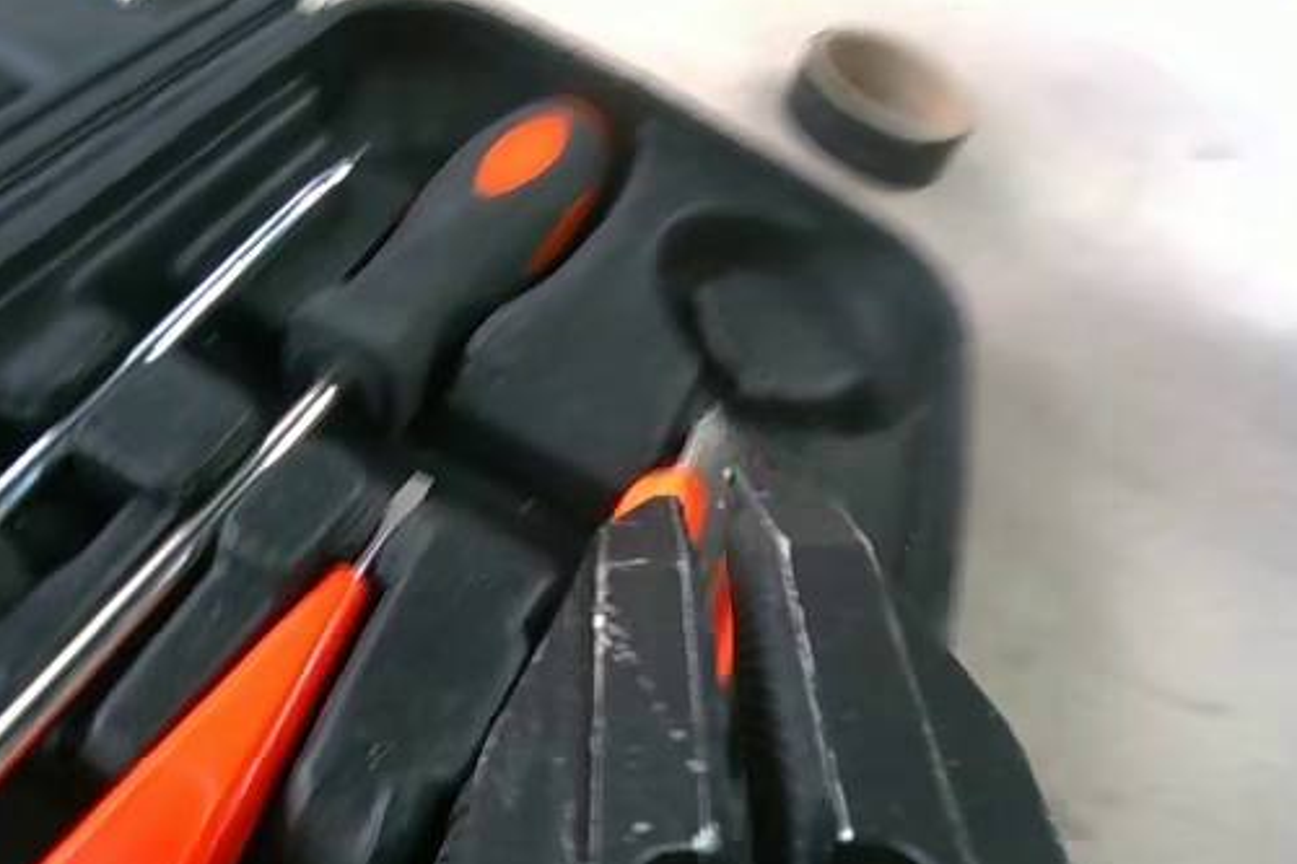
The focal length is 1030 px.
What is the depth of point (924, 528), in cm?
16.3
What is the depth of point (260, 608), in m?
0.123
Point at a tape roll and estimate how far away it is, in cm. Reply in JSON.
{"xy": [870, 97], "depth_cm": 28.3}
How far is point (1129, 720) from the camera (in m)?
0.181
